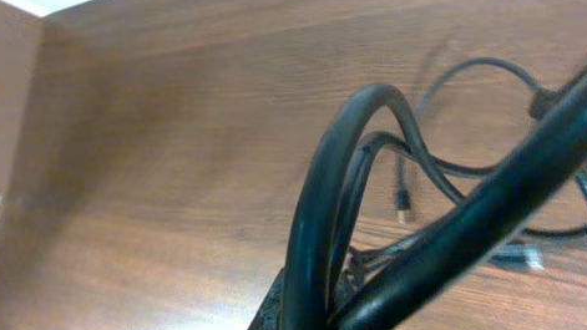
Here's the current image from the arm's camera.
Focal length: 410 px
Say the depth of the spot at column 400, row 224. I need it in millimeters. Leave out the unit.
403

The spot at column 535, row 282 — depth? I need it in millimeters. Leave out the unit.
331

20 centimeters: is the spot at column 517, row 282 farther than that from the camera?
Yes

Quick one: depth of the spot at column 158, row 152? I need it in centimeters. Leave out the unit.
63.4

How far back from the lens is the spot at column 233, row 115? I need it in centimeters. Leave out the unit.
55.8

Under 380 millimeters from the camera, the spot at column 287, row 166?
No

